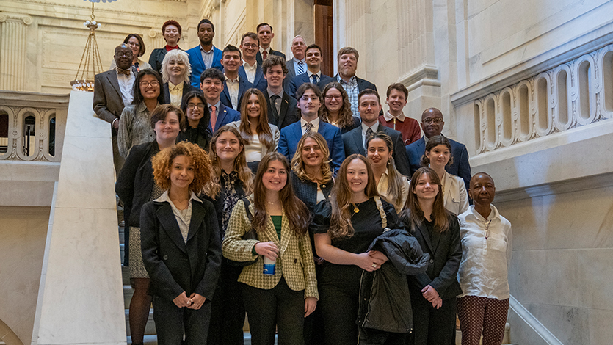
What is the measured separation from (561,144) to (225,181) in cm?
287

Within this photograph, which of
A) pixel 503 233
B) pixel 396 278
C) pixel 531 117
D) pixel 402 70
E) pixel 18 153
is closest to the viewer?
pixel 396 278

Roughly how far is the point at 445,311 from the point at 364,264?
2.37ft

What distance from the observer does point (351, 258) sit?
11.7ft

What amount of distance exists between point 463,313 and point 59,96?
16.3 ft

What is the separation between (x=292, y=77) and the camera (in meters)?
6.44

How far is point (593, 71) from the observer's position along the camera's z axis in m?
4.82

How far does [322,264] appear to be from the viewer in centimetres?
375

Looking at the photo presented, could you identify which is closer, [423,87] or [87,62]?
[423,87]

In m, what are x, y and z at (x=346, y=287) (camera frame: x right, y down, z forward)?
(0.25, 0.70, 3.65)

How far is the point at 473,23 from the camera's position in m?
6.86

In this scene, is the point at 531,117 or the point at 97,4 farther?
the point at 97,4

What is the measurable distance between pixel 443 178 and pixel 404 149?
46 cm

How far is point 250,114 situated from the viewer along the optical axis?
480 cm

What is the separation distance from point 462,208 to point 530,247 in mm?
1003

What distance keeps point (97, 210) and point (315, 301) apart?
1.67 m

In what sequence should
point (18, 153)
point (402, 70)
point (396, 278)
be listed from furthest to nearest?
point (402, 70)
point (18, 153)
point (396, 278)

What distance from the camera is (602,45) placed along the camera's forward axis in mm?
4742

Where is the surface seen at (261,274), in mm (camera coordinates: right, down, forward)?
(-265, 606, 3543)

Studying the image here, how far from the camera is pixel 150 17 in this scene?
1770 centimetres

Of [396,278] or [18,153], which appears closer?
[396,278]

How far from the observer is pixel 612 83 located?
469cm

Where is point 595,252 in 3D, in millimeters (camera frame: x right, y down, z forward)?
(2184, 603, 4531)
